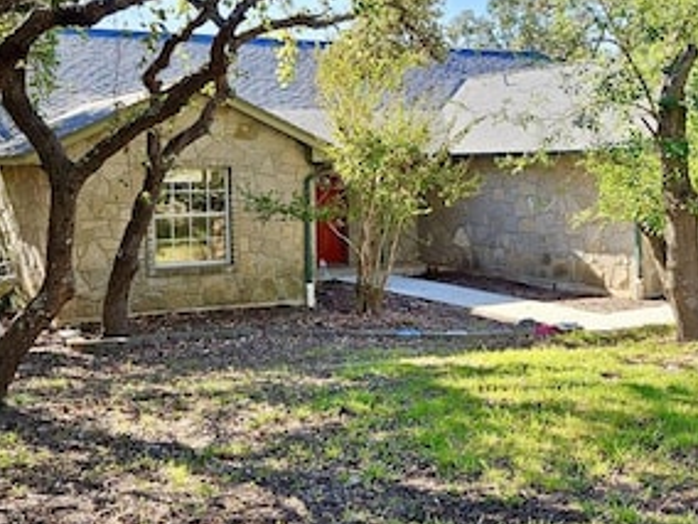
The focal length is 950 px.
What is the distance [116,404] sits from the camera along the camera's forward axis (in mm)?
6915

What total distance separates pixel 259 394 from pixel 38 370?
2412 millimetres

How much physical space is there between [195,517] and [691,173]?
6.49m

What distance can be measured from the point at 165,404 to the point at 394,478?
8.30 feet

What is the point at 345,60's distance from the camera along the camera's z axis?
36.6 feet

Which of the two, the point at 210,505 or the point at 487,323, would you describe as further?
the point at 487,323

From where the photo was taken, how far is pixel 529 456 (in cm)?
515

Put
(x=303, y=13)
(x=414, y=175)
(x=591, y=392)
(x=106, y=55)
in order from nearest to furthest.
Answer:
(x=591, y=392) < (x=303, y=13) < (x=414, y=175) < (x=106, y=55)

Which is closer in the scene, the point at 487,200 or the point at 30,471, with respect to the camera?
the point at 30,471

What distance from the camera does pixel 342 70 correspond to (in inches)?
442

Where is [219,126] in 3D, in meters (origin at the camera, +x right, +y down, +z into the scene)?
(-1.65, -1.75, 12.26)

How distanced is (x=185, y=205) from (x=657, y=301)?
671cm

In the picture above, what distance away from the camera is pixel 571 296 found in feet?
46.7

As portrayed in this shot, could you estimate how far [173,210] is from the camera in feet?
40.4

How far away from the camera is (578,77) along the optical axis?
32.2ft

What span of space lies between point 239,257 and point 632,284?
227 inches

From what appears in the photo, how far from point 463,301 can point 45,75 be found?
6.57m

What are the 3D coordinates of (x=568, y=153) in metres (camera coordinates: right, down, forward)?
(3.34, -1.64, 14.09)

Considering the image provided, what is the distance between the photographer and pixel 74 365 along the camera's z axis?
28.5ft

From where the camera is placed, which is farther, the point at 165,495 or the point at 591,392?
the point at 591,392

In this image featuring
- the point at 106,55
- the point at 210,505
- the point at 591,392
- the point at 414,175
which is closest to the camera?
the point at 210,505

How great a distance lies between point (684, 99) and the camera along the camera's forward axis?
832 centimetres

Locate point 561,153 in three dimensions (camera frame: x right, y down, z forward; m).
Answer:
(3.24, -1.65, 14.13)
